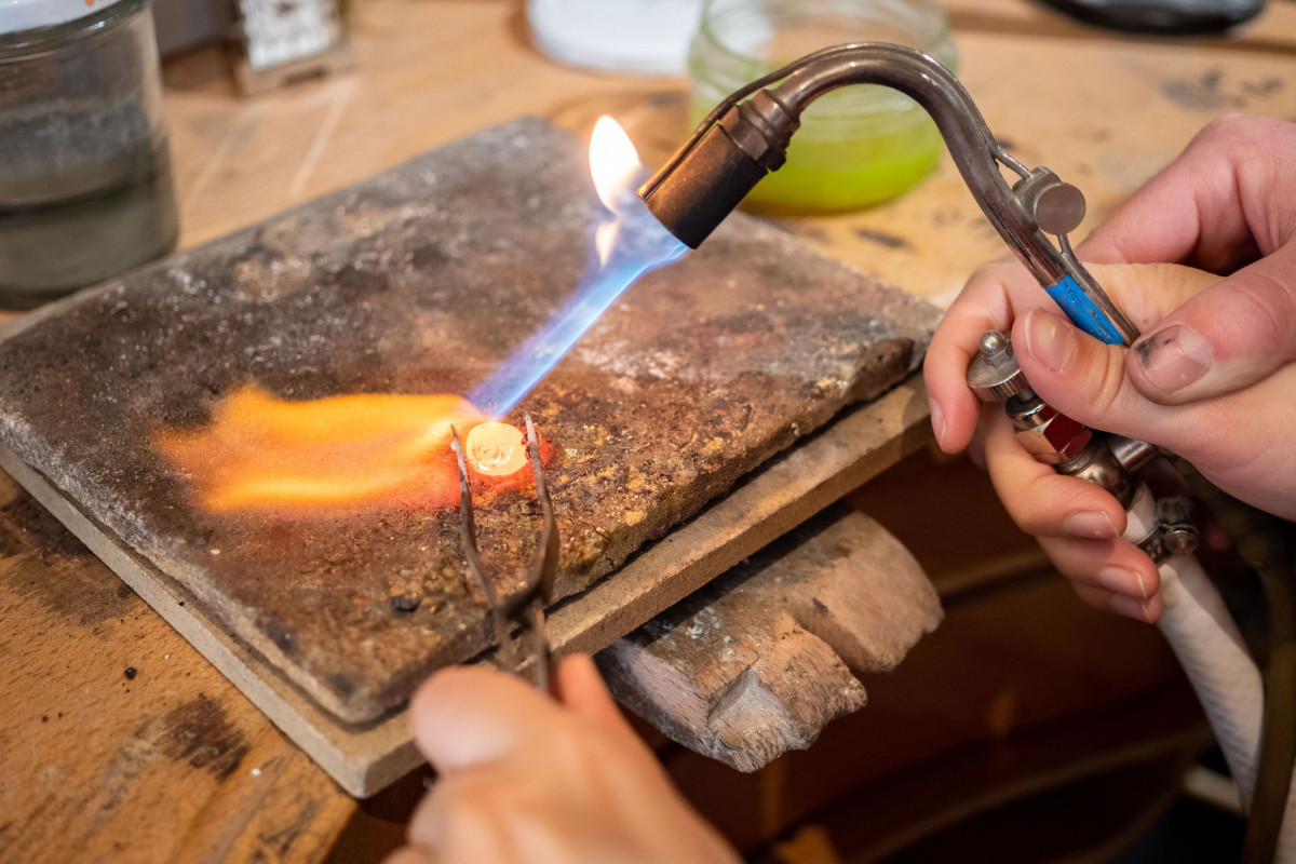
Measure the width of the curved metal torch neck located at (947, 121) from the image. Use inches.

0.4 inches.

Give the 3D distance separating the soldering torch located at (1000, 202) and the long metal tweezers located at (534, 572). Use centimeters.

14.8 centimeters.

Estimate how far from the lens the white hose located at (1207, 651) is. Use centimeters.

44.0 centimeters.

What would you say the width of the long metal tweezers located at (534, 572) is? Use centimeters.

1.9 centimeters.

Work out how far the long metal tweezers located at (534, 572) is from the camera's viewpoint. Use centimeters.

36.0 centimeters.

